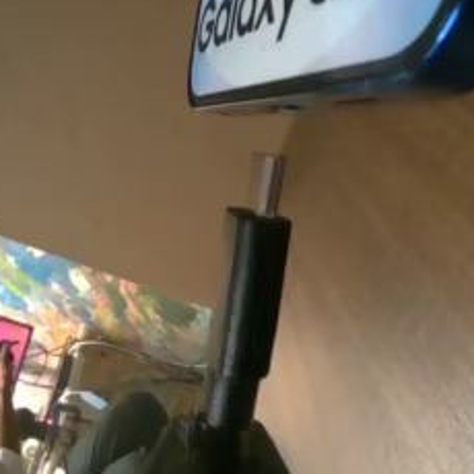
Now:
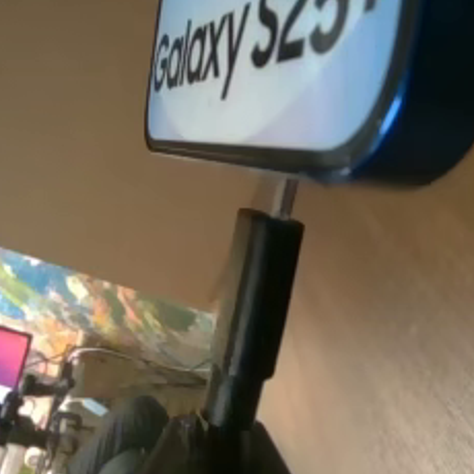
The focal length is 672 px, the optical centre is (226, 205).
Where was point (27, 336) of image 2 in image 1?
[29, 328]
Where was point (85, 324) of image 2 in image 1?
[86, 317]
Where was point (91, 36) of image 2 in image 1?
[103, 29]
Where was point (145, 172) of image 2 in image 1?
[153, 167]
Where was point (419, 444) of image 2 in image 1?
[424, 447]
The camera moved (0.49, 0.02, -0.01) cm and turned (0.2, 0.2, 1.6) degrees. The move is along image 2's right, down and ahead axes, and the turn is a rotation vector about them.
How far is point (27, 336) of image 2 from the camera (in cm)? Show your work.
Match in image 1: (29, 328)
Lens distortion: small
Without the rotation = (29, 328) rotated by (-0.2, -0.2, -1.6) degrees = (30, 336)
Parallax in x = 30 - 27 = 3 px, too small to triangulate
Estimated depth: about 208.6 cm
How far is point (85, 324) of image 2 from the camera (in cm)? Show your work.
Match in image 1: (86, 317)
Lens distortion: small
Without the rotation = (86, 317) rotated by (-0.2, -0.2, -1.6) degrees = (87, 323)
Parallax in x = 87 - 85 = 2 px, too small to triangulate
Estimated depth: about 216.3 cm
